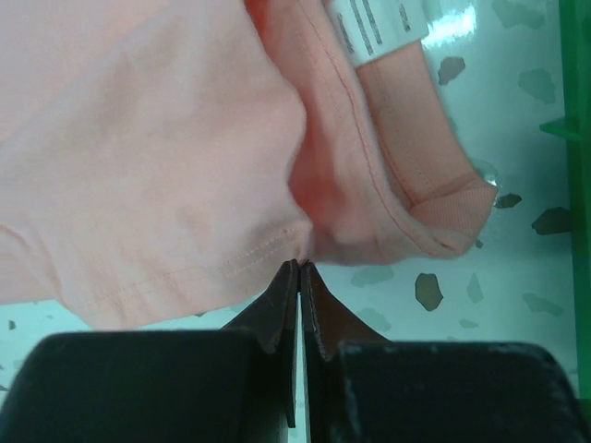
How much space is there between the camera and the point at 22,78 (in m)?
0.182

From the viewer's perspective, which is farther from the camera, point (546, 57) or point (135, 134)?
point (135, 134)

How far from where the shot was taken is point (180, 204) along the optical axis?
0.578ft

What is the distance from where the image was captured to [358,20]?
0.445 feet

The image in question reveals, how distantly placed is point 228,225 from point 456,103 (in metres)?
0.109

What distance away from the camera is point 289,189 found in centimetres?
15.5

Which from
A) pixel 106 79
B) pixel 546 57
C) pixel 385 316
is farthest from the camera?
pixel 385 316

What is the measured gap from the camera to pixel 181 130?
160mm

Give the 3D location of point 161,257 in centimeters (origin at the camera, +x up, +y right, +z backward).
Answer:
(-1.6, -7.4, -19.0)

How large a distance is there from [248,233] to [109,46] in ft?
0.350

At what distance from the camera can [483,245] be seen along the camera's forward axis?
15.8 cm

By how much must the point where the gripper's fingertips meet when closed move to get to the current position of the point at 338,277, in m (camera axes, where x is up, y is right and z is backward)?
(-0.007, 0.019, -0.031)

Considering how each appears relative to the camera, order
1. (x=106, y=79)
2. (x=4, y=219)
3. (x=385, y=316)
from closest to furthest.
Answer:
(x=106, y=79), (x=385, y=316), (x=4, y=219)

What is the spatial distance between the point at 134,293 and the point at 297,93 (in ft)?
0.460

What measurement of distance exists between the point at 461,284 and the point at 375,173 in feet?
0.237

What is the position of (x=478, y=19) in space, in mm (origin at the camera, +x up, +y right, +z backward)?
(75, 64, -130)

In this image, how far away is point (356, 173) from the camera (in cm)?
14.1

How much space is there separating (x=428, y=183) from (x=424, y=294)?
5.6 cm

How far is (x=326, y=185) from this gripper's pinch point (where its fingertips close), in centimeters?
3.7

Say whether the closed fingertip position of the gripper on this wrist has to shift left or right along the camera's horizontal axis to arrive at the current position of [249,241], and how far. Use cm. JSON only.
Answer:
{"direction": "left", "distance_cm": 2.3}

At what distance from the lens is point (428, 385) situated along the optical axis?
3.1 cm

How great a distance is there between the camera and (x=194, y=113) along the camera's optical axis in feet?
0.502

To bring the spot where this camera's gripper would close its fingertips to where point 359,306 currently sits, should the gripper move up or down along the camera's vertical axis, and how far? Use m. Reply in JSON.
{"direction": "down", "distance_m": 0.022}

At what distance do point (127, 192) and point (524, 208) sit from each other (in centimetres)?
18.4

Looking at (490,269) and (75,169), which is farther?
(75,169)

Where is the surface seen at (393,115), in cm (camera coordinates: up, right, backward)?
(4.5, 3.6, -14.5)

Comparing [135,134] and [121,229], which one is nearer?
[135,134]
